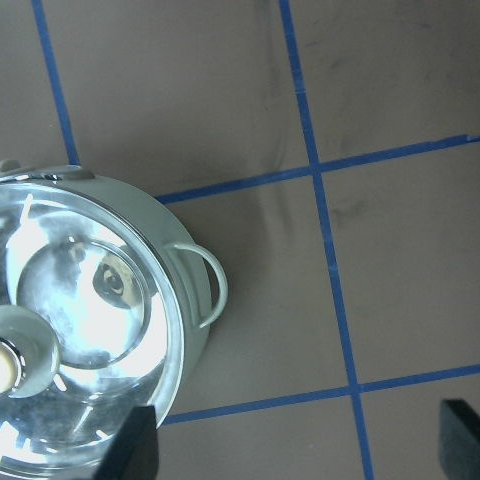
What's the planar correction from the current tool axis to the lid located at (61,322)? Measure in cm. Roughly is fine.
20 centimeters to the left; 4 centimeters down.
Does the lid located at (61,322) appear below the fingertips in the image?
No.
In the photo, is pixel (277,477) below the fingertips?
Yes.
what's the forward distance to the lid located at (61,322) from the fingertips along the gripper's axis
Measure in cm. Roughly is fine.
~27 centimeters.
